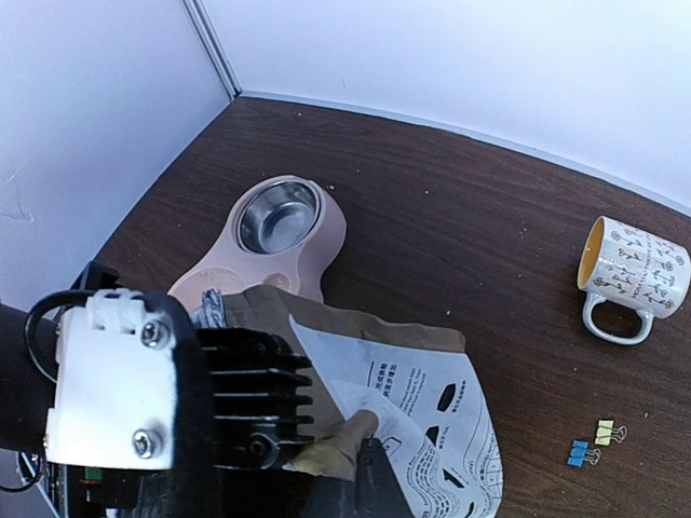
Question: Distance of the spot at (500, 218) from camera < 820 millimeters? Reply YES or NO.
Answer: YES

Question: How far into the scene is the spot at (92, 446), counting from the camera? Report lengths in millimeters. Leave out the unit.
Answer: 68

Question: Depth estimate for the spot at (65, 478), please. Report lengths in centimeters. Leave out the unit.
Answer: 7.4

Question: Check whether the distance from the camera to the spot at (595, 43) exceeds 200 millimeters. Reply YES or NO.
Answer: YES

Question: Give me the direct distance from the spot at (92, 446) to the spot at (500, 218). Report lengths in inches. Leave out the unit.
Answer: 18.6

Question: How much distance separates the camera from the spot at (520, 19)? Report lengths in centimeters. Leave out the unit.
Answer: 36.4

